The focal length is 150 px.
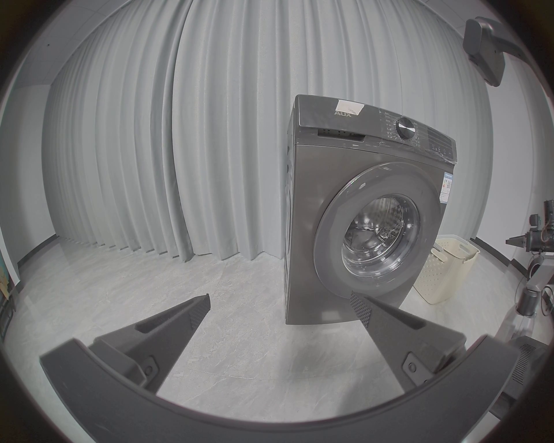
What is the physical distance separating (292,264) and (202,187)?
0.747 m

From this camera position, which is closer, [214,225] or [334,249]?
[334,249]

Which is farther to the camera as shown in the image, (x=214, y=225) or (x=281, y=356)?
(x=214, y=225)

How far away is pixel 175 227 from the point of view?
87.9cm

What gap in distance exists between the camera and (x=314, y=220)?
0.395 meters

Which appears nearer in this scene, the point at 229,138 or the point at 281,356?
the point at 281,356

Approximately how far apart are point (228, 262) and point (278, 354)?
70.1 cm

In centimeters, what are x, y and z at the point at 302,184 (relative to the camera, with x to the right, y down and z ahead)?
(6.4, -9.1, 35.8)

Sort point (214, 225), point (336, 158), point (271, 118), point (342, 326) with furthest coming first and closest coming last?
point (214, 225), point (271, 118), point (342, 326), point (336, 158)

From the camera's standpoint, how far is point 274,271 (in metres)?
0.963

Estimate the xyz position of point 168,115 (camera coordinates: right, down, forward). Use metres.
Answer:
(-0.641, -0.631, 0.650)

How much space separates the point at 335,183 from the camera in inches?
13.94

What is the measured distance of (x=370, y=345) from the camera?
0.463 metres

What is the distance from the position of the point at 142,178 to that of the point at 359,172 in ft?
4.074

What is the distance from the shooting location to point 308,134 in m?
0.308

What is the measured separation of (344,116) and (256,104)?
677 millimetres

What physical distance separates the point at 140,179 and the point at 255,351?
1.228 meters

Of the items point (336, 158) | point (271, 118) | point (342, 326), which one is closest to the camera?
point (336, 158)

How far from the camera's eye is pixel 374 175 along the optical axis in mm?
342

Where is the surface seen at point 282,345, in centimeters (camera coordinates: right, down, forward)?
(2.5, 51.4, 51.3)

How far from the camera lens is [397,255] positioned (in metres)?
0.464

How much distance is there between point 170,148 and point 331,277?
107.2 cm

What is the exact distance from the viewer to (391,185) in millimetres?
351
